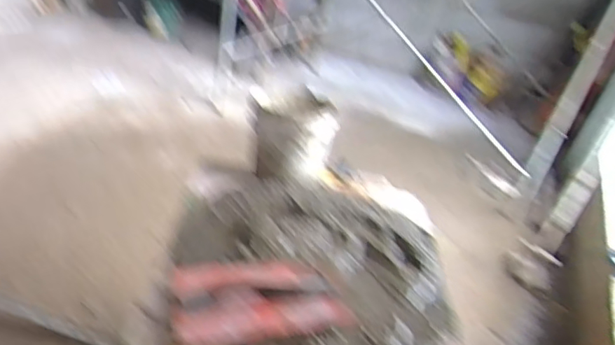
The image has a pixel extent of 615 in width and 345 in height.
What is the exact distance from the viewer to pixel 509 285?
229.7cm

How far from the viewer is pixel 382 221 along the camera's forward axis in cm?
111.4

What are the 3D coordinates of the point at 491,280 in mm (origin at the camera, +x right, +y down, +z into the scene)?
(825, 492, 2337)

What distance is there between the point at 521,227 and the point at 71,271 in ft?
7.151

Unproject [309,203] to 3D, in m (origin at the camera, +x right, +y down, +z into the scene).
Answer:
(0.001, 0.068, 1.065)

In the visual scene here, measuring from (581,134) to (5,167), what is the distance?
2857 mm

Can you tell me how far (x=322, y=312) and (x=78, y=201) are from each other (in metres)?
1.906

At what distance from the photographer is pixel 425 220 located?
50.12 inches

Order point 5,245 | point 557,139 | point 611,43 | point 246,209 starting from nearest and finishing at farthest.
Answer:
point 246,209, point 5,245, point 611,43, point 557,139

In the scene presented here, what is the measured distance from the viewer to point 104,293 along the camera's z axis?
6.015 feet

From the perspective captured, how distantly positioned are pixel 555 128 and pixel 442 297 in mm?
1857

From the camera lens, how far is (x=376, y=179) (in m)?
1.308

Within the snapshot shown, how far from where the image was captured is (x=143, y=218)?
2.239m

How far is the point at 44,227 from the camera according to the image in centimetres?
221.2

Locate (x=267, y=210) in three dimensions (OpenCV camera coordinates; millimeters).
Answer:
(-87, 81, 1043)

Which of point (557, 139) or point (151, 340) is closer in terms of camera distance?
point (151, 340)

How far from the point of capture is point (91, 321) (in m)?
1.694

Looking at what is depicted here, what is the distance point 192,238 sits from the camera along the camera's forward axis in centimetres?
100.1

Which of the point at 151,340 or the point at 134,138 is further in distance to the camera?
the point at 134,138

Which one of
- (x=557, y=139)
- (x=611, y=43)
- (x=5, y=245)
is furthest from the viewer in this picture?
(x=557, y=139)

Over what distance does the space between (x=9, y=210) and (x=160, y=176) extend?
75.2 centimetres

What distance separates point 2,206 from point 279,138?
1.835m

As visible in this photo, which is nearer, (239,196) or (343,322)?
(343,322)
